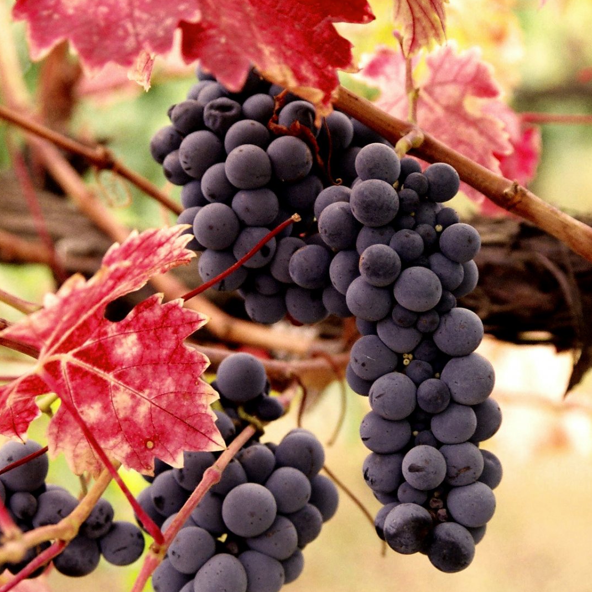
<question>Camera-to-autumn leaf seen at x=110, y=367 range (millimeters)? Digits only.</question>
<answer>293</answer>
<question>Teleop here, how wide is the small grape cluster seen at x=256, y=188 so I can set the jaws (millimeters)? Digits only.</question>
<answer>63</answer>
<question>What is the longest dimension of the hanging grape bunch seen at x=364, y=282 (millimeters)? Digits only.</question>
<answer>147</answer>
